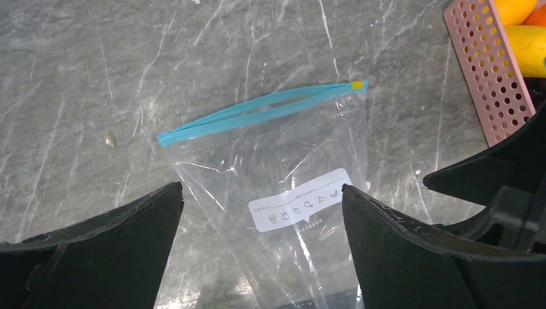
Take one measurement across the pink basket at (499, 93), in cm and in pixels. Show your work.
Real size ≈ 7.4 cm
Edge pixels: (464, 76), (515, 58)
Apparent size = √((515 - 464)² + (76 - 58)²) = 54 px
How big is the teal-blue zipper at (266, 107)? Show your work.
Real size ≈ 29.8 cm
Edge pixels: (157, 137), (366, 81)
Apparent size = √((366 - 157)² + (137 - 81)²) = 216 px
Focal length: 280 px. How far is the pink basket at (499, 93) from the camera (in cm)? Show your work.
Depth = focal length · real size / apparent size = 280 · 7.4 / 54 = 38.4 cm
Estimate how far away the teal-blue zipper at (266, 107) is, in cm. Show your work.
Depth = focal length · real size / apparent size = 280 · 29.8 / 216 = 38.6 cm
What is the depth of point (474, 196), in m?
0.235
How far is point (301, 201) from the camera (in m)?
0.322
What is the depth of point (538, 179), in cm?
19.5
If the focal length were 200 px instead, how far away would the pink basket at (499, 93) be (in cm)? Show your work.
Depth = focal length · real size / apparent size = 200 · 7.4 / 54 = 27.4 cm
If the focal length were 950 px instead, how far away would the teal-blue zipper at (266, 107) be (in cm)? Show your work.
Depth = focal length · real size / apparent size = 950 · 29.8 / 216 = 131.1 cm
